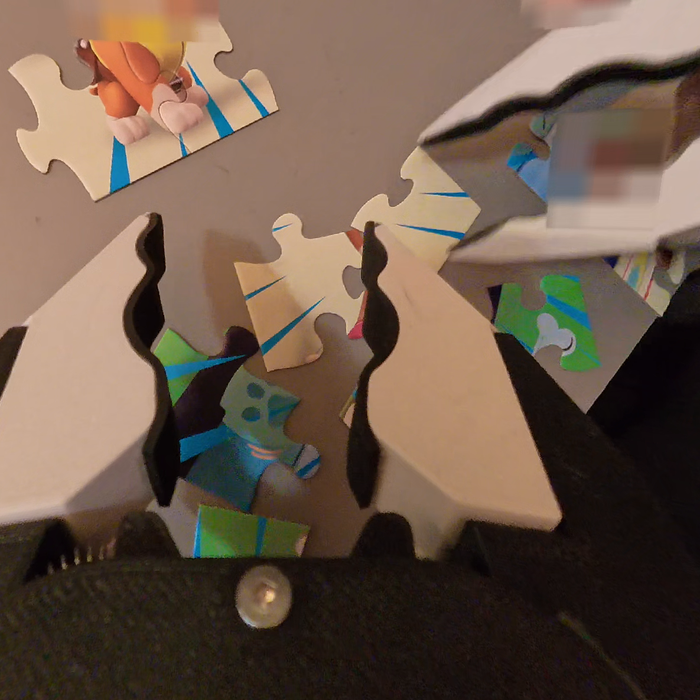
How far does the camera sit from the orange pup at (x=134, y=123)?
From the viewpoint of this photo, the orange pup at (x=134, y=123) is 16.2 centimeters away.

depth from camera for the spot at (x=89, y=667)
The spot at (x=89, y=667) is at a depth of 4.7 centimeters.

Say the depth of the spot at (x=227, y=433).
The camera sees the spot at (x=227, y=433) at a depth of 17.6 centimeters.

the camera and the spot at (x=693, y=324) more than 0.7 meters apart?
No.

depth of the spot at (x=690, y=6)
The z-distance from the camera to the spot at (x=690, y=6) is 14.9 centimeters.

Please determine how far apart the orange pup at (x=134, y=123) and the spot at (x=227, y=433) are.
Measured in 3D, the distance from the orange pup at (x=134, y=123) to the spot at (x=227, y=433) is 12.4 centimeters.

